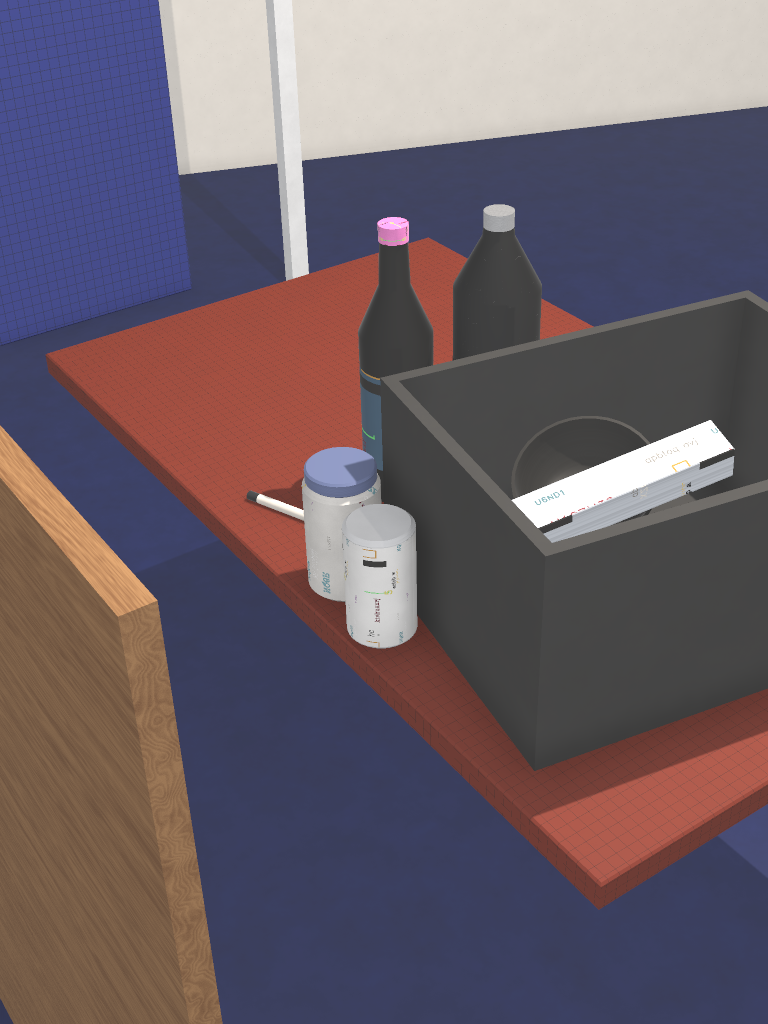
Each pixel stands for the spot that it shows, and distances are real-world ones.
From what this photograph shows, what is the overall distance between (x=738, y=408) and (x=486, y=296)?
0.972 ft

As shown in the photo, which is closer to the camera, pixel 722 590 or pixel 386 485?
pixel 722 590

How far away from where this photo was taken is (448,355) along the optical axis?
5.623 feet

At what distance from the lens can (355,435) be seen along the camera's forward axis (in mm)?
1560

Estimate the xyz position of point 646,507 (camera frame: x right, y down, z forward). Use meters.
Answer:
(0.228, -0.004, 1.174)

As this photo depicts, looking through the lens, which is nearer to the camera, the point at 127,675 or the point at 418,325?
the point at 127,675

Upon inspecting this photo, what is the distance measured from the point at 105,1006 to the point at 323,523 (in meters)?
0.457

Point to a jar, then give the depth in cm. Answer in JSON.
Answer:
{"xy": [328, 507], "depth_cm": 123.9}

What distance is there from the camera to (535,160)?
3.986 m

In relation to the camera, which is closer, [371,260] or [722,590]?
[722,590]

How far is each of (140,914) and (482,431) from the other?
625 mm

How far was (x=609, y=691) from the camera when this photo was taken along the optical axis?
3.615ft

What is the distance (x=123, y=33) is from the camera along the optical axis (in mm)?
2918

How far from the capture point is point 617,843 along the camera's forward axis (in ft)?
3.445

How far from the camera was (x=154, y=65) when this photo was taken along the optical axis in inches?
117.79

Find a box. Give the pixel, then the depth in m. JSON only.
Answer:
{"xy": [630, 483], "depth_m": 1.155}

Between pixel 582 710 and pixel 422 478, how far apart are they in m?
0.244

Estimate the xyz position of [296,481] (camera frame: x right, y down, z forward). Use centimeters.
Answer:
(-9.6, -3.3, 148.3)

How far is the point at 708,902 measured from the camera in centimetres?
175.5
